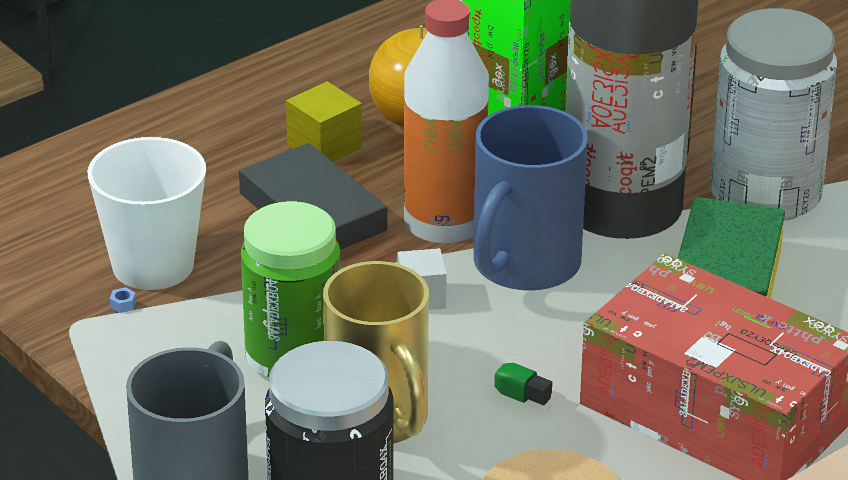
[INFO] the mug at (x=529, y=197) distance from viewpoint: 6 ft
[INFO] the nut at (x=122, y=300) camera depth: 6 ft
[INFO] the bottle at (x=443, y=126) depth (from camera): 6 ft
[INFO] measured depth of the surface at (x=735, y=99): 6 ft
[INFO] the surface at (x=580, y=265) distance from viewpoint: 6 ft
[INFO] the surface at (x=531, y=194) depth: 6 ft
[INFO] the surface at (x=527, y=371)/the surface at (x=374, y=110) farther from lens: The surface at (x=374, y=110)
